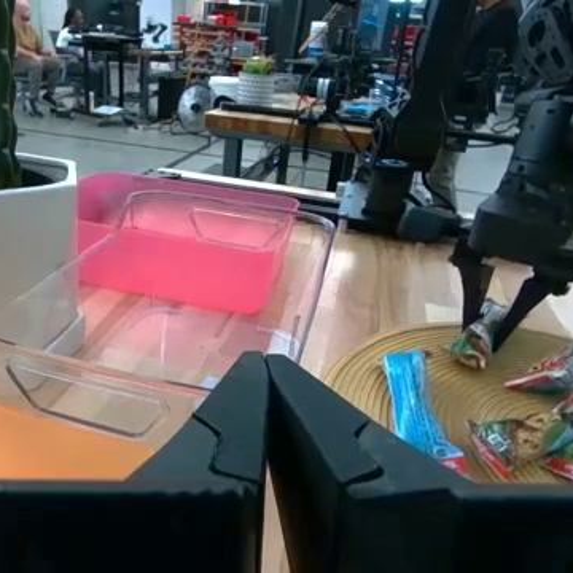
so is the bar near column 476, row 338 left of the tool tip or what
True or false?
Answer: False
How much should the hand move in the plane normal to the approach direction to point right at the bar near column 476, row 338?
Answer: 19.6 centimeters right / 12.5 centimeters down
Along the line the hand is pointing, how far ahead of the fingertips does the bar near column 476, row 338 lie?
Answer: 28.9 centimeters
